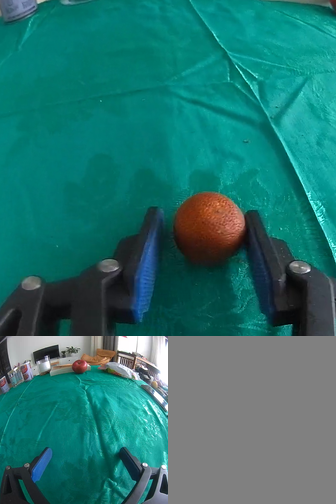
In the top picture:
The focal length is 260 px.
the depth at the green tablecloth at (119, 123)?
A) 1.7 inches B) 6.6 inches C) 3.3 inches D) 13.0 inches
B)
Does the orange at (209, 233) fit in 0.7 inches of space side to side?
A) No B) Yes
A)
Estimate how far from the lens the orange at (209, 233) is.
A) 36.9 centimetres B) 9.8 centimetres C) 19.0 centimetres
B)
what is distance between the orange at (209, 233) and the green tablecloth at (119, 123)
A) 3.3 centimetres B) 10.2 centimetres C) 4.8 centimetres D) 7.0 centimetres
B)
